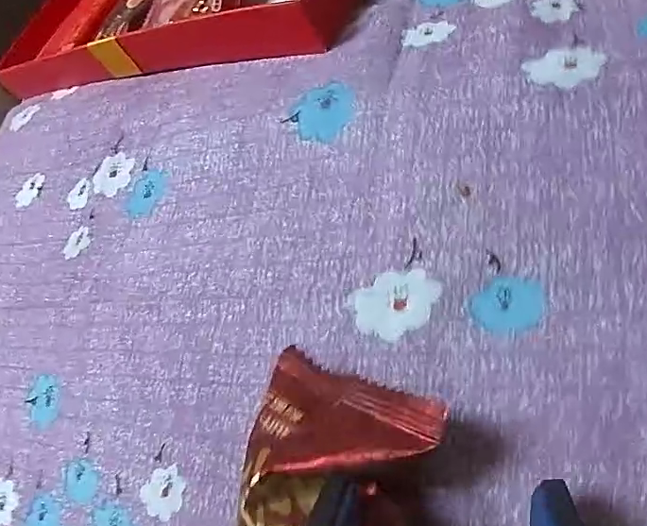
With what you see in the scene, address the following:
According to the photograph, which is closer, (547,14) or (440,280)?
(440,280)

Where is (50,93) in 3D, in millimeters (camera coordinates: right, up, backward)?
(-183, 115, -343)

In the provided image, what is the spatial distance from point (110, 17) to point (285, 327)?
0.27 metres

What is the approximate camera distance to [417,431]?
120 mm

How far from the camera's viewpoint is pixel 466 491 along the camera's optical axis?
5.10 inches

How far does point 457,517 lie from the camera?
12.7cm

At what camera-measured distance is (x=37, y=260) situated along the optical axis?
261 mm

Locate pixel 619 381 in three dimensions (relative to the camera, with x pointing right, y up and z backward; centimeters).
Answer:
(7.1, -2.8, -12.5)

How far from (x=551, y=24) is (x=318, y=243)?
118 mm

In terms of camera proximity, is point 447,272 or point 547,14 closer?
point 447,272

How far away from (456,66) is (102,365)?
169mm

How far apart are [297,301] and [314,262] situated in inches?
0.55

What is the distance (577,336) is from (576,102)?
0.08 metres

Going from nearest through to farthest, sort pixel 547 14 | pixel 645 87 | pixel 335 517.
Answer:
pixel 335 517 < pixel 645 87 < pixel 547 14

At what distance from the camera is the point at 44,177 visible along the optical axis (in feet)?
0.96

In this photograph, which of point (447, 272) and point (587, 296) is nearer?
point (587, 296)

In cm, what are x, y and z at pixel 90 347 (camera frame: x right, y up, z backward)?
(-9.3, -3.0, -21.5)

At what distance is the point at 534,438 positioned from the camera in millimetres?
128

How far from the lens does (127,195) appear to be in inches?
9.74

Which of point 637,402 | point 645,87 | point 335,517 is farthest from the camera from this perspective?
point 645,87

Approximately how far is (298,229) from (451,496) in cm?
10.1

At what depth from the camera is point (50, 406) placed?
0.694 ft

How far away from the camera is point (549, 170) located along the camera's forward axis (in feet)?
0.53
